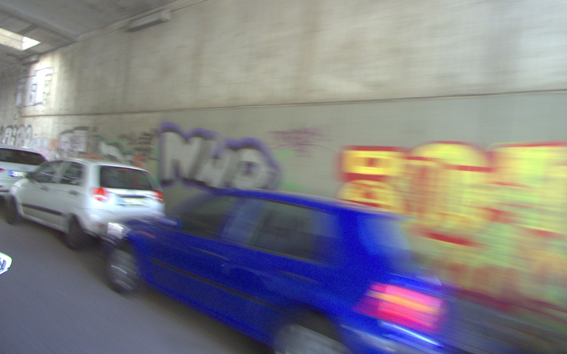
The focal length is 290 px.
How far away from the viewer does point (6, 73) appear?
13.4 m

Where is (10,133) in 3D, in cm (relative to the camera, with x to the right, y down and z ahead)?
(-1186, -213, 1260)

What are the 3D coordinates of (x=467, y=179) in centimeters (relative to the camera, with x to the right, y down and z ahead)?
(225, -6, 359)

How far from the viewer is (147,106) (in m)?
7.27

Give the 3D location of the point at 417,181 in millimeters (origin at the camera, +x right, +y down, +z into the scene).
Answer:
(1776, -42, 3890)

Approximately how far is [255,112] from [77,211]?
11.1 ft

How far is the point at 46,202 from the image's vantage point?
524 centimetres

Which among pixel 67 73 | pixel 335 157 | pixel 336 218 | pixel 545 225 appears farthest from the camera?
pixel 67 73

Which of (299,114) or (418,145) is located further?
(299,114)

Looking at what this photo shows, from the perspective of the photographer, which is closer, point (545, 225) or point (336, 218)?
point (336, 218)

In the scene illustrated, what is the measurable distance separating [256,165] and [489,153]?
3.48m

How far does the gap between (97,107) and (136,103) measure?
6.66ft

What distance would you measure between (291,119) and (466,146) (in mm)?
2595

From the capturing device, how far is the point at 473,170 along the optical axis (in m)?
3.57

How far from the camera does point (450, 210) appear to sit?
12.1ft

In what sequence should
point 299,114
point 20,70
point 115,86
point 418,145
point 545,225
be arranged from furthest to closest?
point 20,70
point 115,86
point 299,114
point 418,145
point 545,225

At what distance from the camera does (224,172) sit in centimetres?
575

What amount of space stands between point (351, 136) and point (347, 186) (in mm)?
730

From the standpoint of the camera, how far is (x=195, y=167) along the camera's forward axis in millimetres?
6195

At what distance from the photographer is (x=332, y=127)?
4560 mm

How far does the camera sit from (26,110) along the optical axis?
38.4 ft

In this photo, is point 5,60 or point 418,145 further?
point 5,60

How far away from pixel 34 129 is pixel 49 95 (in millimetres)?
1581
